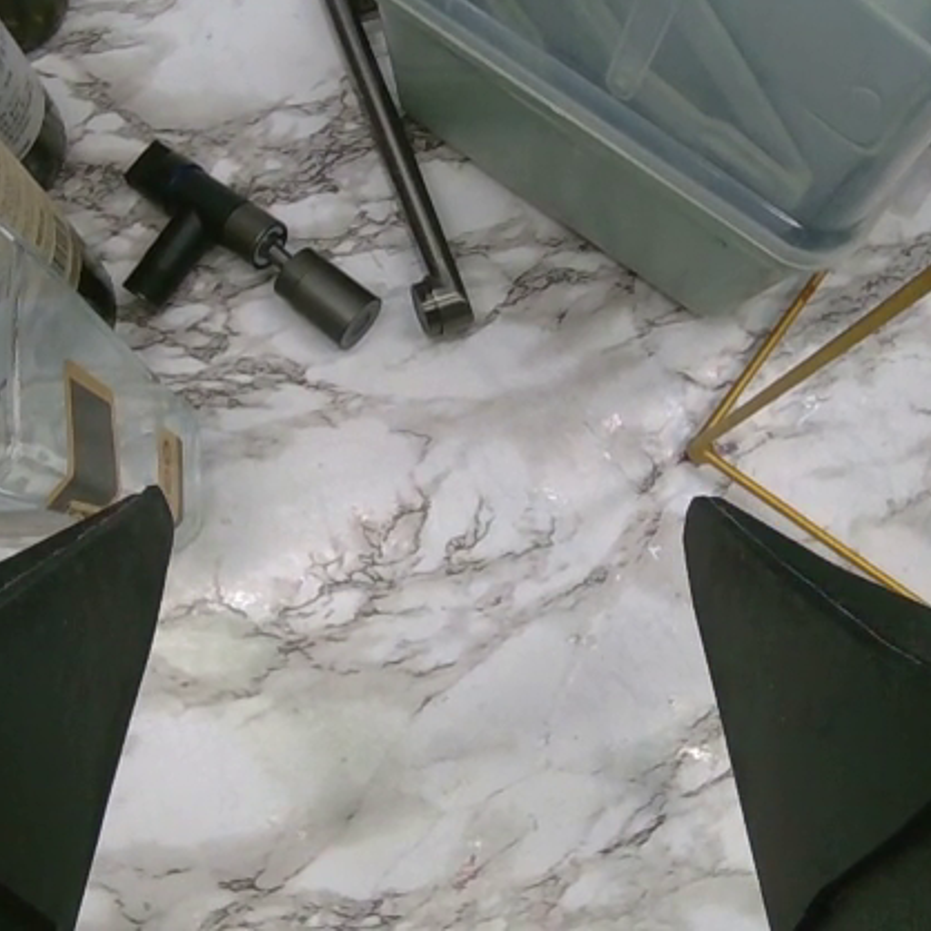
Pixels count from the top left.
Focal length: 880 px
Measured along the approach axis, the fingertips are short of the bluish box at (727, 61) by 167 mm.
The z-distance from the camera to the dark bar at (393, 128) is 390 mm.
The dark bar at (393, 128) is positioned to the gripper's left.
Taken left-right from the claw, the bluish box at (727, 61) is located 86 mm to the right.
